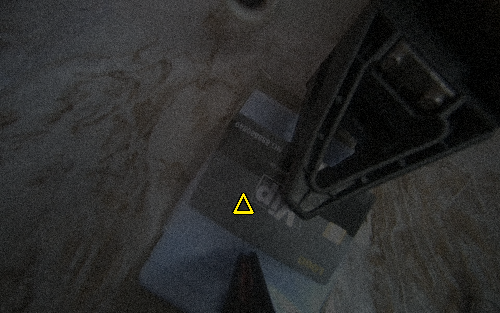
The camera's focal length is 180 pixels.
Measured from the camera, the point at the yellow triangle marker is 9.0 cm away.
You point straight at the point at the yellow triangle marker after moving 0.2 cm left and 3.0 cm up.
